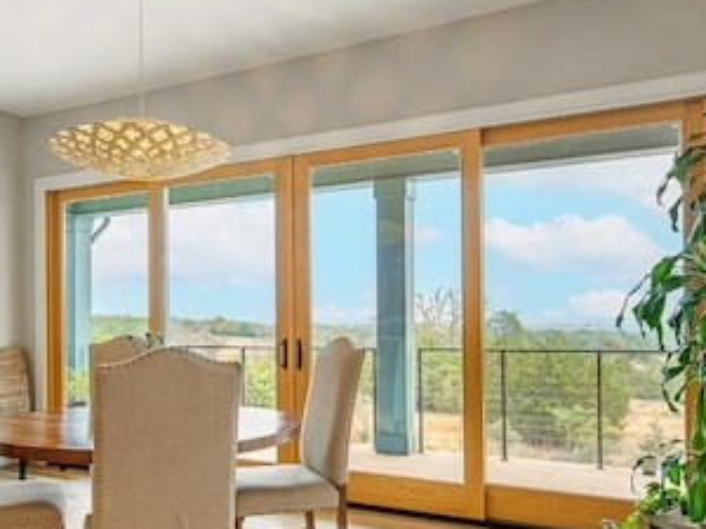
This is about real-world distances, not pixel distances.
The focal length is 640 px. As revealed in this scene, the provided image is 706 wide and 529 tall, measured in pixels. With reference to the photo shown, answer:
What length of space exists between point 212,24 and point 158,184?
137 centimetres

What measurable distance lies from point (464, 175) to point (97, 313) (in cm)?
306

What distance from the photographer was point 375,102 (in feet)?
13.5

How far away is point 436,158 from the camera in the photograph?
4.06 metres

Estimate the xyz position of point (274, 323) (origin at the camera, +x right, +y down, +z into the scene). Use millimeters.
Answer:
(-554, 407, 4317)

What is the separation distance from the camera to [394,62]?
4085 millimetres

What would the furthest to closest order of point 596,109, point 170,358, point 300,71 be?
point 300,71
point 596,109
point 170,358

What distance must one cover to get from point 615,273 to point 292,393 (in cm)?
202

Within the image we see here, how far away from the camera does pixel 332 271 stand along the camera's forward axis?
13.8ft

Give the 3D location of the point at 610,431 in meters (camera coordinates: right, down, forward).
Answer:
(1.41, 0.95, 3.79)

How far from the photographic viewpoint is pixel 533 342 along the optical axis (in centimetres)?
383

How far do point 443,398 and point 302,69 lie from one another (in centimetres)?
229

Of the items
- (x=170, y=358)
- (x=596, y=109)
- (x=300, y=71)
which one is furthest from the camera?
(x=300, y=71)

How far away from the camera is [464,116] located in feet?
12.7

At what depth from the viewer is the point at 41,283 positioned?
5.08 metres

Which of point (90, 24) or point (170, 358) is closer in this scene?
point (170, 358)

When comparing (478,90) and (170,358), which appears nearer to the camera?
(170,358)

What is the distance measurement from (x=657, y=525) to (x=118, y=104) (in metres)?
4.37

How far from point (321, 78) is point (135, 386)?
2.90 m

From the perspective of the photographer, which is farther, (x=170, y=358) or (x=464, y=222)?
(x=464, y=222)

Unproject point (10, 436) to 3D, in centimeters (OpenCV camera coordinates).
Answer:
(-137, 68, 236)

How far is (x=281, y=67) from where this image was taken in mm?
4388

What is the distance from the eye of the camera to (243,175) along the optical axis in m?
4.50
